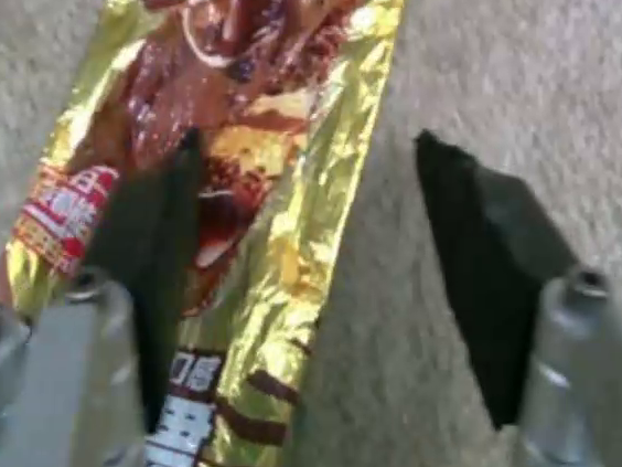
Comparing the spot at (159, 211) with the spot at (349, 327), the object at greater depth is the spot at (349, 327).
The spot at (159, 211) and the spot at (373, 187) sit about six centimetres from each other.
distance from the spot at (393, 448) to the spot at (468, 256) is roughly four centimetres
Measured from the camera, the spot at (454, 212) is eleven centimetres away.
